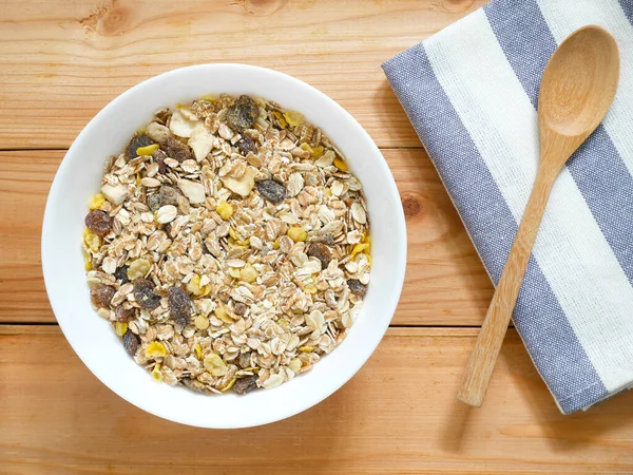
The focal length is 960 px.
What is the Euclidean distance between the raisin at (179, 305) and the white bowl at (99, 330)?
About 37 mm, straight-line.

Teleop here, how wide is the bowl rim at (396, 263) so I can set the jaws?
I'd say 148 mm.

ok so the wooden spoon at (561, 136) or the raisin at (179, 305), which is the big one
The wooden spoon.

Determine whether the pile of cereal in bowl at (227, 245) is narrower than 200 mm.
Yep.

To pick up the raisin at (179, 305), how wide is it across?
9 mm or so.

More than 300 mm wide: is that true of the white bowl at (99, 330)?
Nope.

